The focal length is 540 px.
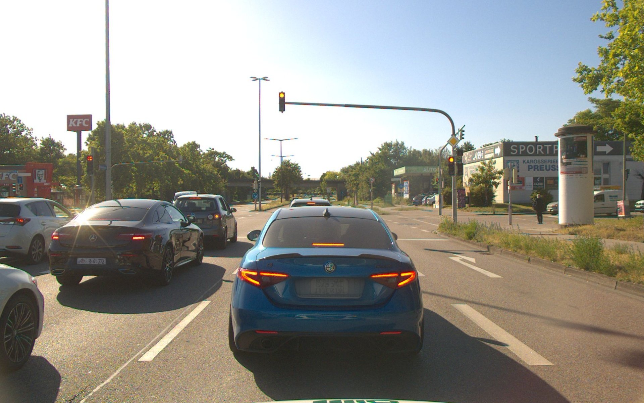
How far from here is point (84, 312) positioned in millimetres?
7139

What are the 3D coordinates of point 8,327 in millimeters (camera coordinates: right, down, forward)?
(-2700, 1047, 4591)

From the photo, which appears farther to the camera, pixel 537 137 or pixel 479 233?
pixel 537 137

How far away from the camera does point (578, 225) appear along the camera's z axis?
2027 centimetres

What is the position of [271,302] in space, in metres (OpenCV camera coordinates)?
(-0.47, 0.83, 4.56)

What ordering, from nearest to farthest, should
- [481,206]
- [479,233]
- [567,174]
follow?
[479,233]
[567,174]
[481,206]

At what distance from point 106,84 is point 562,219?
70.0ft

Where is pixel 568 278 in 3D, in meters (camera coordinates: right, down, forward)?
(4.90, 1.55, 10.98)

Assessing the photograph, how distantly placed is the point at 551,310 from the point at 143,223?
6338 millimetres

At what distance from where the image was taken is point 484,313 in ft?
24.2

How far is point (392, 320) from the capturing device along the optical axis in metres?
4.51

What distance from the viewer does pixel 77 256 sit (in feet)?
26.6

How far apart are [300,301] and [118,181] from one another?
7045cm

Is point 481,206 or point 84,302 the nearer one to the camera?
point 84,302

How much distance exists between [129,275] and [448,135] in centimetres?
1891

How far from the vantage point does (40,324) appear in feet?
16.8

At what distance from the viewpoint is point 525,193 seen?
183ft

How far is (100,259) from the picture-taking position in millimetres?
8452

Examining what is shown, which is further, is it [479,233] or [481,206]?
[481,206]

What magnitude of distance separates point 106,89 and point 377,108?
12.7 metres

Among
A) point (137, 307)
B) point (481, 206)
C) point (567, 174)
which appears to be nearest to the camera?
point (137, 307)

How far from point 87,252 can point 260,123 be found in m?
53.5

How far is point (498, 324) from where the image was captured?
6750 mm
